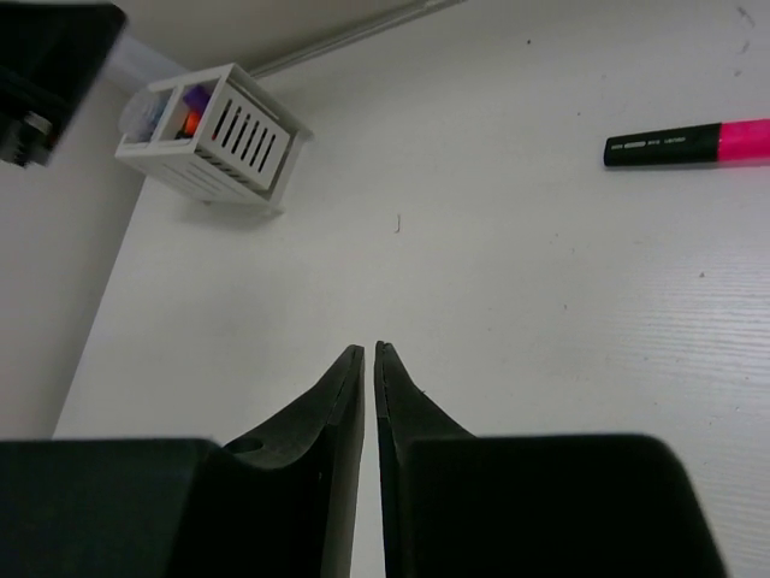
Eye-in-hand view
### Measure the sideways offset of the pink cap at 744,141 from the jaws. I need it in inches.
About 9.2 in to the right, I think.

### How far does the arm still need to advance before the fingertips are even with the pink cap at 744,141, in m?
0.185 m forward.

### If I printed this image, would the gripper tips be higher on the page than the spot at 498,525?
Yes.

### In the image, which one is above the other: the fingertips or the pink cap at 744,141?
In the image, the pink cap at 744,141 is above the fingertips.

